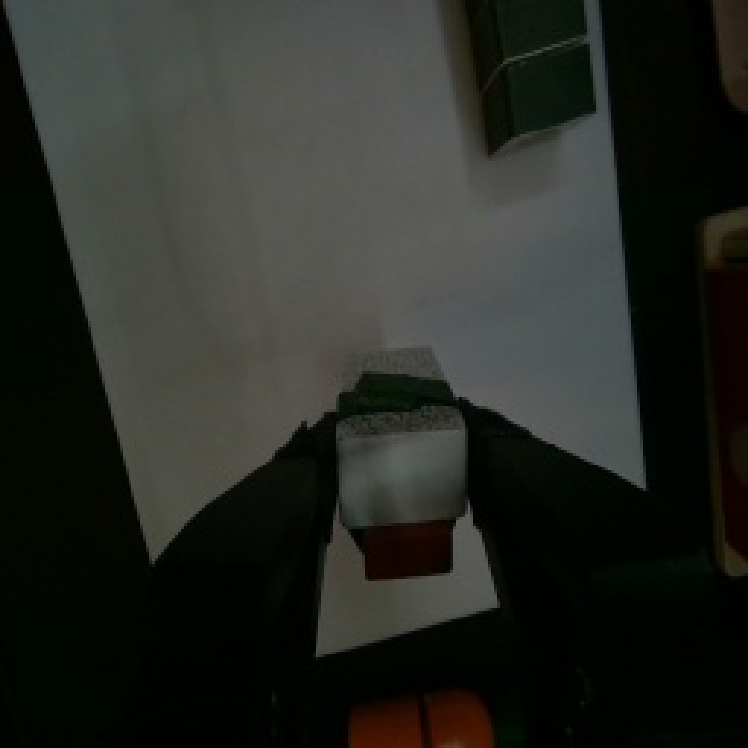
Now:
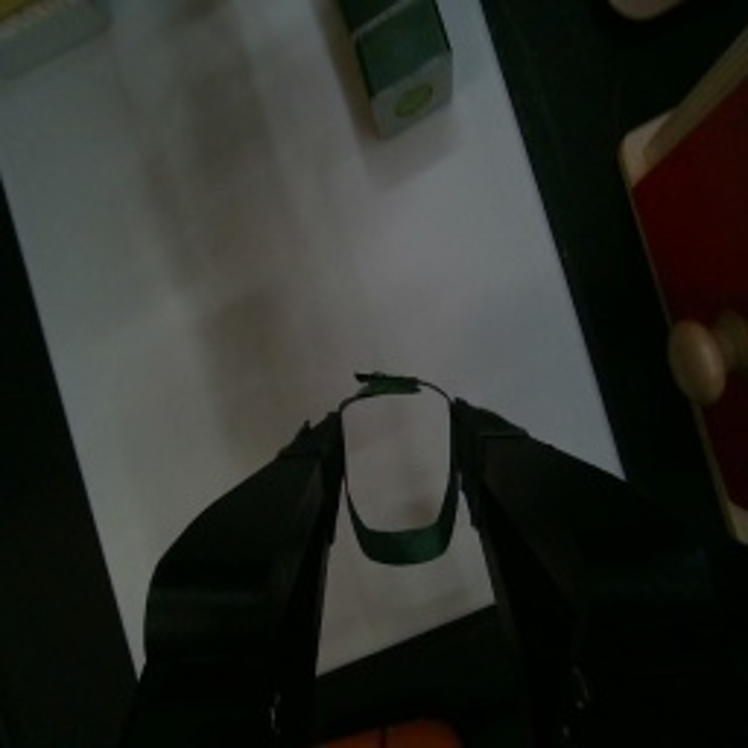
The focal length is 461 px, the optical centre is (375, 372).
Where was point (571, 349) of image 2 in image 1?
[625, 395]
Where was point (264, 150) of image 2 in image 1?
[360, 129]
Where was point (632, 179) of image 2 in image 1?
[707, 262]
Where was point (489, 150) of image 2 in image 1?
[587, 195]
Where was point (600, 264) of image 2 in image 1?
[662, 326]
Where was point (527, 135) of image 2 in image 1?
[623, 190]
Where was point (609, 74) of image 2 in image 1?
[704, 153]
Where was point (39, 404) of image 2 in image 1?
[66, 350]
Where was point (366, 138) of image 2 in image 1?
[471, 149]
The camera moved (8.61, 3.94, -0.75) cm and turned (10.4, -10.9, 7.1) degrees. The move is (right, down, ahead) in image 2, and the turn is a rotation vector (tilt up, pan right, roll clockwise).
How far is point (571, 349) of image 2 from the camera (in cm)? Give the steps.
In image 1: (625, 395)
Lens distortion: small
Corrected for the turn = (625, 395) rotated by (-10.4, 10.9, -7.1) degrees = (767, 447)
Disparity in x = 767 - 571 = 196 px
Pixels from centre = 767 - 375 = 392 px
Depth = (focal length * move right - pixels from centre * move ahead) / disparity = (461 * 8.61 - 392 * (-0.75)) / 196 = (3969.21 - (-294)) / 196 = 4263.21 / 196 = 21.8 cm
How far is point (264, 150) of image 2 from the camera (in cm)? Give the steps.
In image 1: (360, 129)
Lens distortion: small, but non-square pixels can throw off triangulation
Estimated depth: about 24.0 cm
